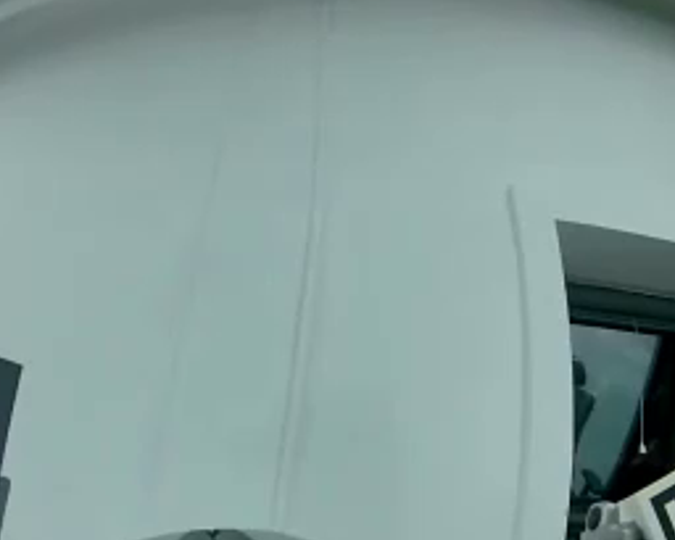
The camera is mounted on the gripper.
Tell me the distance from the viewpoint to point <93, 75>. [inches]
roughly 55.9 in
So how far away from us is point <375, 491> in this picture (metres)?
roughly 0.751 m
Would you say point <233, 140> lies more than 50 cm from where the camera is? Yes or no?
yes
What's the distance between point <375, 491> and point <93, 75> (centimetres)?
roughly 181.8 cm
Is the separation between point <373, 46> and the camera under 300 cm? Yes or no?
yes
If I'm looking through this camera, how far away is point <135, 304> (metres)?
roughly 0.939 m
